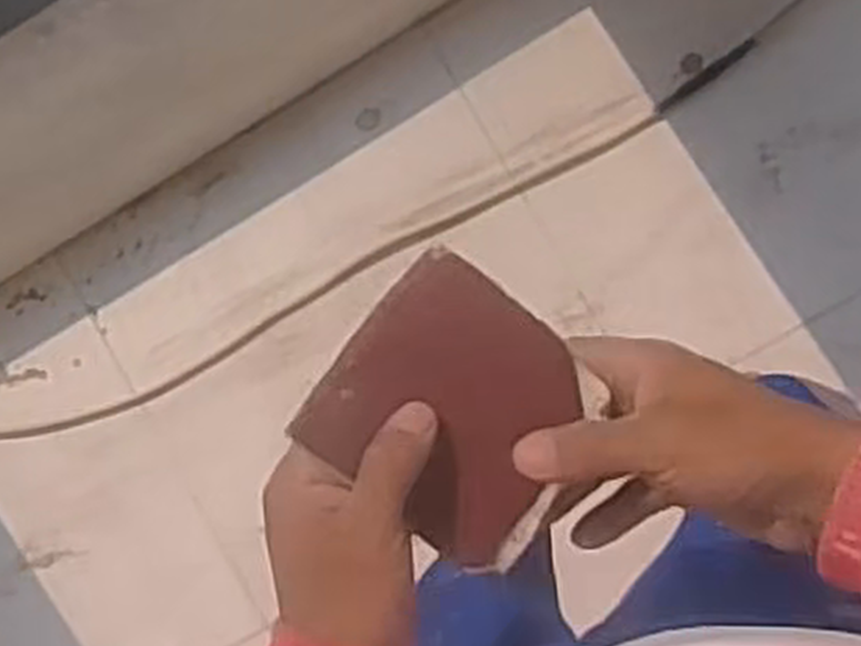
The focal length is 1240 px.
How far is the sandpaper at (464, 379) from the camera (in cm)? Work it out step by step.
Edges: (341, 348), (547, 508)
Real size ≈ 10.8 cm
Size in the image = √((547 − 341)² + (508 − 348)²) = 261 px
Distance = focal length × real size / size in the image = 1240 × 10.8 / 261 = 51.3 cm
